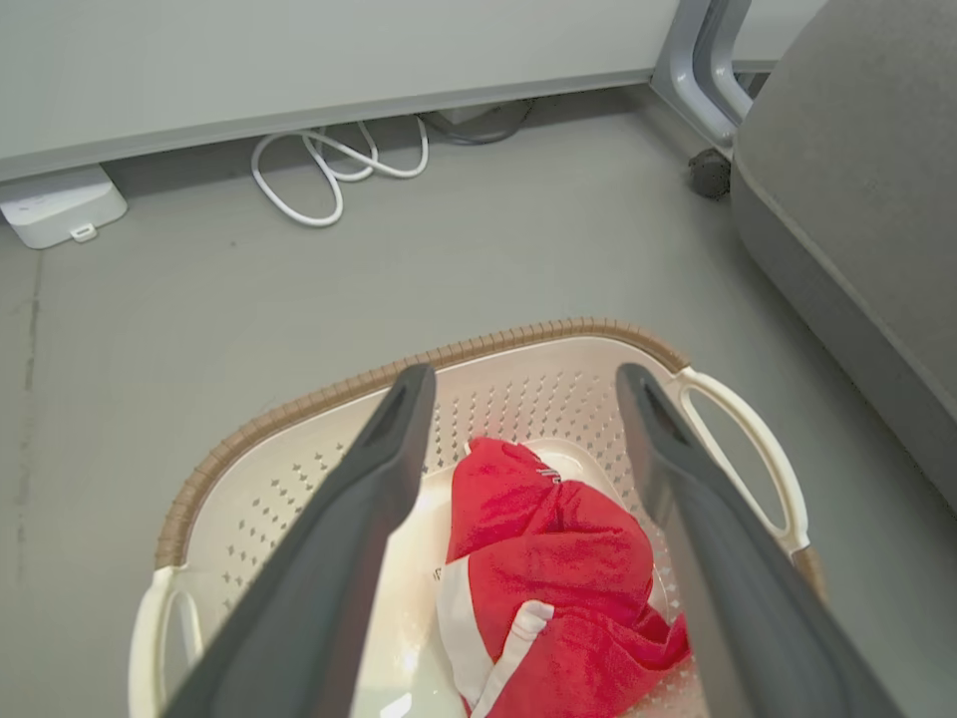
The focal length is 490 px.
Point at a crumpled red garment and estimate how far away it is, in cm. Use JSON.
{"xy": [553, 578], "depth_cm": 29.0}
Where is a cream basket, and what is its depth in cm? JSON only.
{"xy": [246, 440], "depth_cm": 23.3}
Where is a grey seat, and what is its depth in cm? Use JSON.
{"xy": [952, 219], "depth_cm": 33.2}
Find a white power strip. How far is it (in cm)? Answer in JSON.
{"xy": [57, 203], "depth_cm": 42.8}
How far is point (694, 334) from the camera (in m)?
0.520
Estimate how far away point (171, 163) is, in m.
0.518
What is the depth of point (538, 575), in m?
0.291
